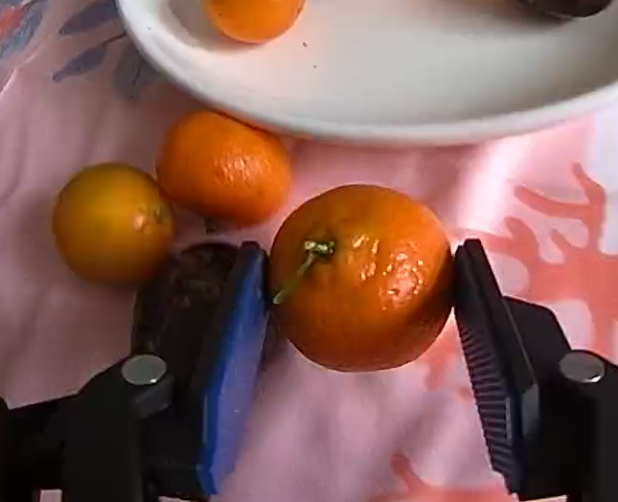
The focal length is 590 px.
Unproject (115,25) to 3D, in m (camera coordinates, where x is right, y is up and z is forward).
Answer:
(-0.088, 0.095, 0.237)

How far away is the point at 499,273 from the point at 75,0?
0.763ft

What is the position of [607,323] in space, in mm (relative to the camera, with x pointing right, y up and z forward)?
(75, -22, 137)

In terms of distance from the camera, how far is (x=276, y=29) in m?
0.185

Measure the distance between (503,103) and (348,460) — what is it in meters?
0.109

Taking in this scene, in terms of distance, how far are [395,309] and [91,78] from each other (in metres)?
0.173

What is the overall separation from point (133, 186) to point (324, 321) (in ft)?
0.247

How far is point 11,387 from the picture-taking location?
173mm

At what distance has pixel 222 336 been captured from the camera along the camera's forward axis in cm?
9.0

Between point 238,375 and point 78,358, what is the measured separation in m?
0.099

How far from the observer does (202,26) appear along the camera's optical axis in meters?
0.203

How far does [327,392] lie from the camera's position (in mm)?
150

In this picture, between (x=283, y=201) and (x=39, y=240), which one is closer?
(x=283, y=201)

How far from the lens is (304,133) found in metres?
0.146

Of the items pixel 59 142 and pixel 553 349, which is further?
pixel 59 142

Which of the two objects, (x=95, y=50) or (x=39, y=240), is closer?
(x=39, y=240)

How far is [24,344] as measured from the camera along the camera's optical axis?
0.178 m

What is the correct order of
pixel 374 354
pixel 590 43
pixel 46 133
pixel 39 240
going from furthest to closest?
pixel 46 133 → pixel 39 240 → pixel 590 43 → pixel 374 354

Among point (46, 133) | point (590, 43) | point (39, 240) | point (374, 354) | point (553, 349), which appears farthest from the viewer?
point (46, 133)

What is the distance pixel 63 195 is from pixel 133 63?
0.275 feet

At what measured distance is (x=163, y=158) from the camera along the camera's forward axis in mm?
160

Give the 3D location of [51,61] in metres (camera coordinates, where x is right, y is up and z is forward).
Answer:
(-0.117, 0.078, 0.237)

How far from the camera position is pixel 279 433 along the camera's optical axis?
0.148 m
